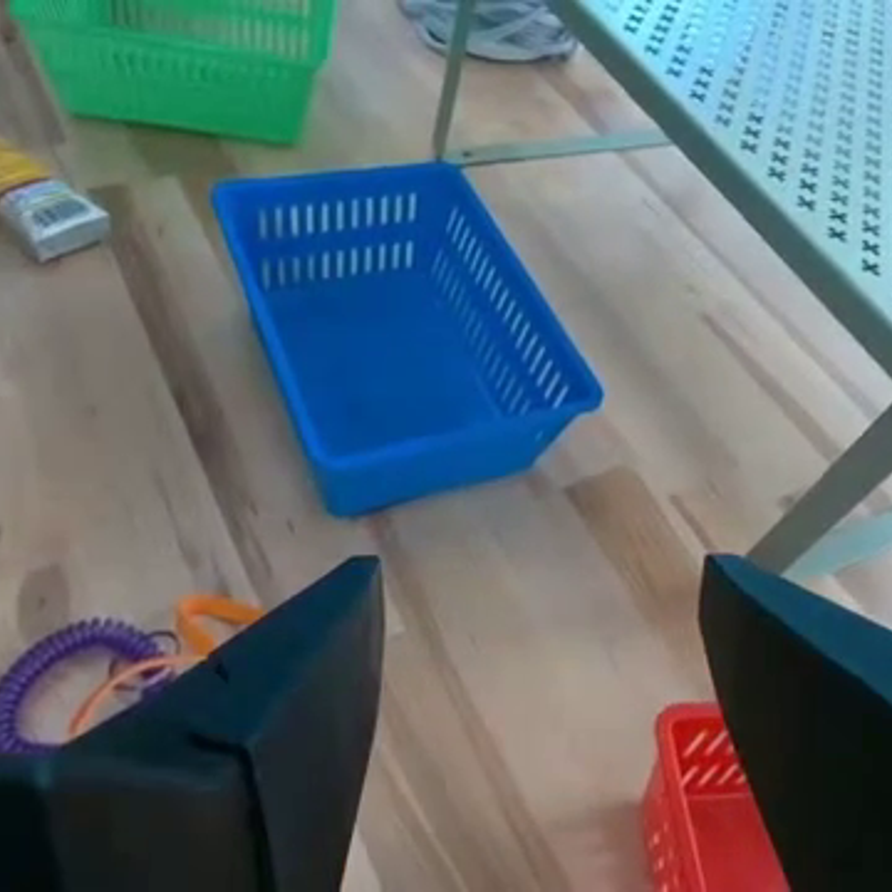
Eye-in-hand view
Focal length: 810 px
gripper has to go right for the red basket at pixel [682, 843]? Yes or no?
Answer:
yes
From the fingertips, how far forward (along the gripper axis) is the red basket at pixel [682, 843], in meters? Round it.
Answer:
That'd be 0.07 meters.
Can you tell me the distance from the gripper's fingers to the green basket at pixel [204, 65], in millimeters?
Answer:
Around 408 millimeters, I'd say.
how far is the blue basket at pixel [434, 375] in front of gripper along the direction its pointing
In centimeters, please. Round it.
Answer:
26 centimeters or so.
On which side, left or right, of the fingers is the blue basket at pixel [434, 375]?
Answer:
Should be left.
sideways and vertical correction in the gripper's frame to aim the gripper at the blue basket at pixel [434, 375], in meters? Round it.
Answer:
Aligning the claw with the blue basket at pixel [434, 375] in the end effector's frame takes 0.03 meters to the left and 0.04 meters down.
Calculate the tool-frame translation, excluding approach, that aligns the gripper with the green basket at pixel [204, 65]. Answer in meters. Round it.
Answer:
You'd move 0.16 meters to the left and 0.09 meters up.
